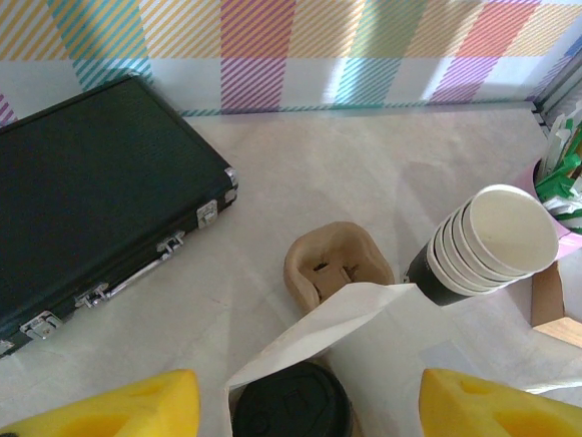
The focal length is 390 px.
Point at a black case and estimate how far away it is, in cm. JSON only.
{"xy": [91, 200], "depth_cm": 40.0}
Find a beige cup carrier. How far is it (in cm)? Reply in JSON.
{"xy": [337, 266], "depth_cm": 46.2}
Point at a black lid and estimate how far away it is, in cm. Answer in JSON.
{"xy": [292, 421], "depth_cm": 27.3}
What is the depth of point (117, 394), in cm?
7.8
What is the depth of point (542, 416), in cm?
7.0
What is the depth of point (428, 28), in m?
0.537
